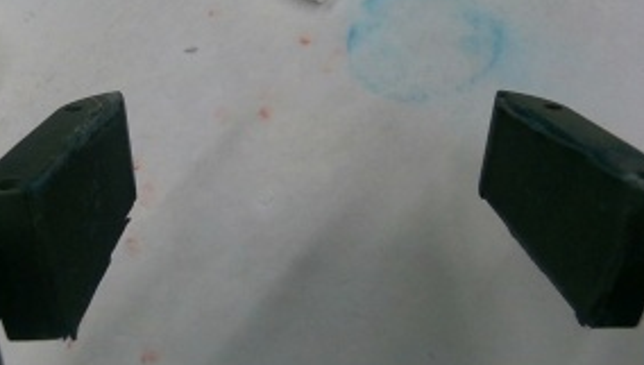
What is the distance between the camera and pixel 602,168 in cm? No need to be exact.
about 8 cm
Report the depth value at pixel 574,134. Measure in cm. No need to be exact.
about 9 cm
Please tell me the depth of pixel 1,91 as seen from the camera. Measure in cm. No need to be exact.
about 18 cm
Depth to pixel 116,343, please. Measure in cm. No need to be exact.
about 13 cm
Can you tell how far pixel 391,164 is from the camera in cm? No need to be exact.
about 13 cm
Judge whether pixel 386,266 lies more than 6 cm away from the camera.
yes
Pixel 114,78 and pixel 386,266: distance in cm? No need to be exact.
about 12 cm
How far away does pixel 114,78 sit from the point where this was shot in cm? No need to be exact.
about 17 cm
